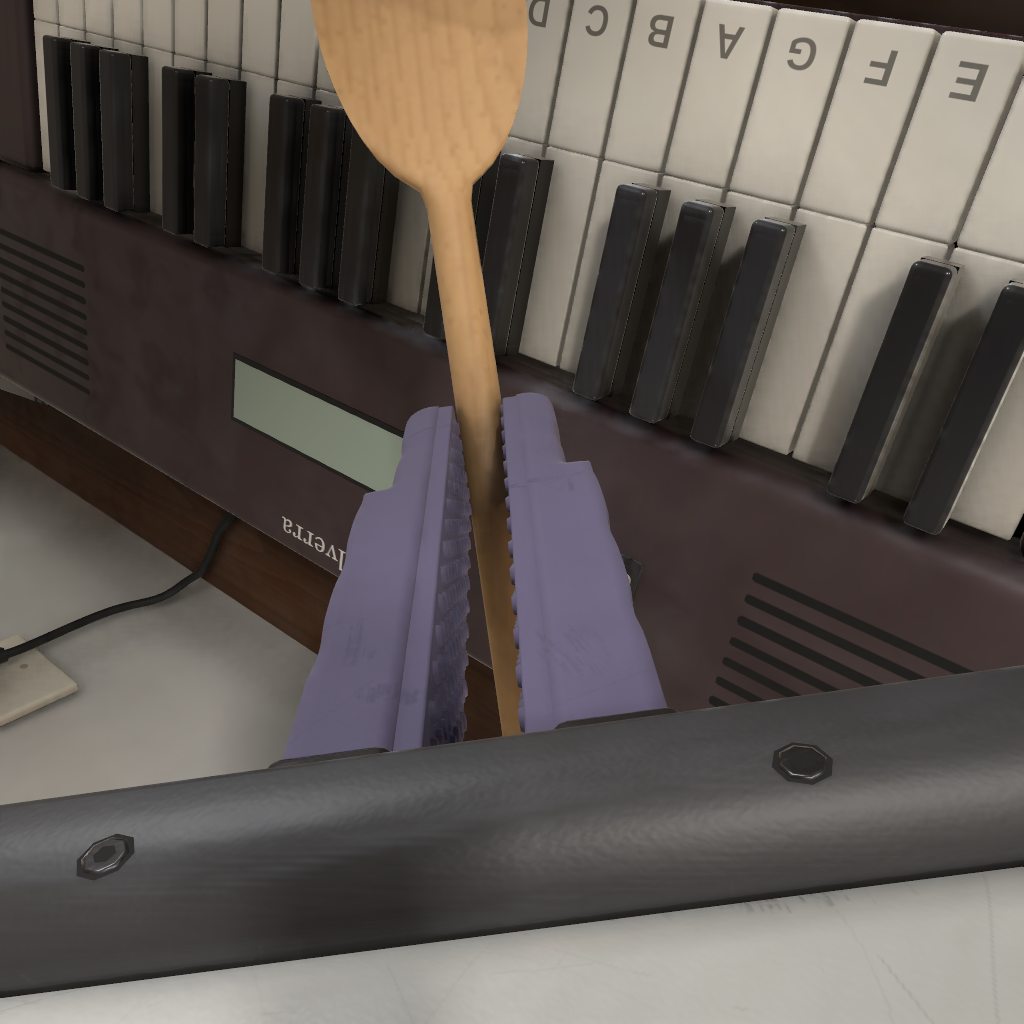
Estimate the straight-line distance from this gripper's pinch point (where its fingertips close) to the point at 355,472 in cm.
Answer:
19.6

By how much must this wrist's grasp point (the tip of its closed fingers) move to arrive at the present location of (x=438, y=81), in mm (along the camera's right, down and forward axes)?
(-11, -84, -6)

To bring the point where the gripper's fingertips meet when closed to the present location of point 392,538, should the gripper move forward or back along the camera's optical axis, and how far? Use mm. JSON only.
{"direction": "back", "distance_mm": 65}

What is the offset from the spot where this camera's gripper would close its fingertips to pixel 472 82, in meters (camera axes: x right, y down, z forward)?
(-0.003, -0.084, -0.007)

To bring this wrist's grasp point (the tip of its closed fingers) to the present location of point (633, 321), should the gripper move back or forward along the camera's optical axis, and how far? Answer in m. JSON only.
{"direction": "forward", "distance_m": 0.098}

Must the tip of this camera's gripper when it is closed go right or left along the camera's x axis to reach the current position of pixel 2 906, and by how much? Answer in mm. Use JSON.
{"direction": "left", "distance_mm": 35}

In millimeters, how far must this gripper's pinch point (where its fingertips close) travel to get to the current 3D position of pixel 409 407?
163

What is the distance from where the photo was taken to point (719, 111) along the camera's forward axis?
10.77 inches

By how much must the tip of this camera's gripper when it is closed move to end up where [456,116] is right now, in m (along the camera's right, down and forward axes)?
(-0.007, -0.076, -0.007)

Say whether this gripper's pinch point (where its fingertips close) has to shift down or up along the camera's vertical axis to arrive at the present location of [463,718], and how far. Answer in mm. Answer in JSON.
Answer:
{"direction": "down", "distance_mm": 47}

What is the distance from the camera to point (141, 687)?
0.559 m

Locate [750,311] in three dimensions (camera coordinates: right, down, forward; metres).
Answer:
(0.073, -0.061, 0.266)

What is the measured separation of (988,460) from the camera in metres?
0.258

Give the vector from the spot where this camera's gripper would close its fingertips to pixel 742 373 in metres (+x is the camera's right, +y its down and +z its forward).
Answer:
(0.079, -0.028, 0.067)

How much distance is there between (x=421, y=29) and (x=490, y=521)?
11.5cm

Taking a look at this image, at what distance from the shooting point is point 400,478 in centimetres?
16.7

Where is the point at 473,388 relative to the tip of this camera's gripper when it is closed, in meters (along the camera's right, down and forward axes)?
(-0.003, -0.013, -0.009)

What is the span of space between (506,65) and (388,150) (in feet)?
0.110

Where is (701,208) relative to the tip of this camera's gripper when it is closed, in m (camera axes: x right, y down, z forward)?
(0.064, -0.078, 0.058)

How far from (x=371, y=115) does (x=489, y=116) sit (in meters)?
0.027
